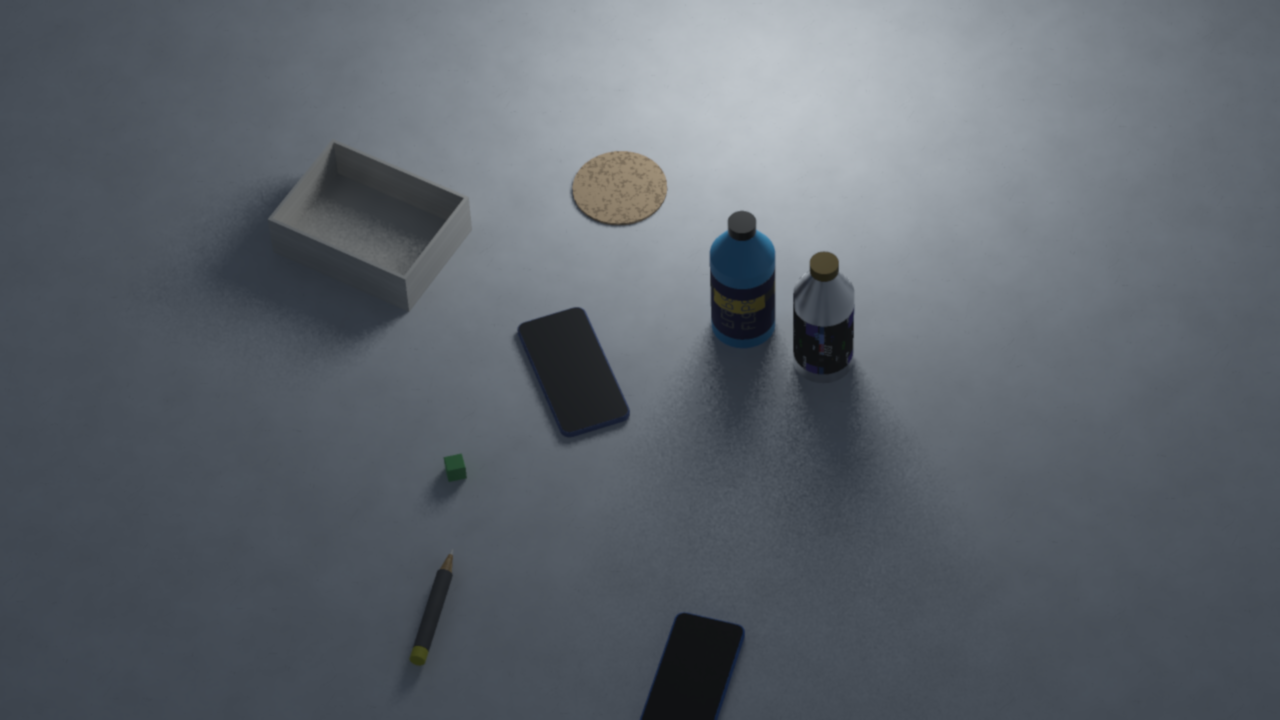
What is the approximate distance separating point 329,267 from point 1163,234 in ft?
2.940

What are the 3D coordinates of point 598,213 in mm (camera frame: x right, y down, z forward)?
(-45, -159, 4244)

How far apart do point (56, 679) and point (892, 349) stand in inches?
36.85

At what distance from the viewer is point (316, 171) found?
166.92 inches

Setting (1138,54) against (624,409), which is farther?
(1138,54)

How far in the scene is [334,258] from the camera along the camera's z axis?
13.692 feet

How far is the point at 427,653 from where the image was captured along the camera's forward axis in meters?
3.895

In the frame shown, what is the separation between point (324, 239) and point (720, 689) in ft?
2.375

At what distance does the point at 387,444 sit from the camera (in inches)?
160.12

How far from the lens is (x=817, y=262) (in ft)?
13.092

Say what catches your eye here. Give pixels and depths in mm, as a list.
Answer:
- bottle (823, 321): 4016 mm

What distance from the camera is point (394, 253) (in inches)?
166.13

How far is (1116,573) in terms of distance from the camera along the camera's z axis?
394.1cm

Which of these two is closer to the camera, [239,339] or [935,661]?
[935,661]

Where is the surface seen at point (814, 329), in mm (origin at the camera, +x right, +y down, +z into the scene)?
(180, -31, 4029)

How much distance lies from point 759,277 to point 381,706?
59.7 centimetres

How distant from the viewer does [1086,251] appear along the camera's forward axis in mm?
4196
